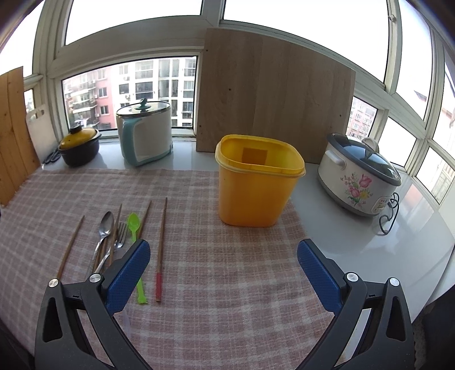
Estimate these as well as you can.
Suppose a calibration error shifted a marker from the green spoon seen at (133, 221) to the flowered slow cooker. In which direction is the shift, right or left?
right

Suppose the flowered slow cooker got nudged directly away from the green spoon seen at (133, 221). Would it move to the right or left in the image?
right

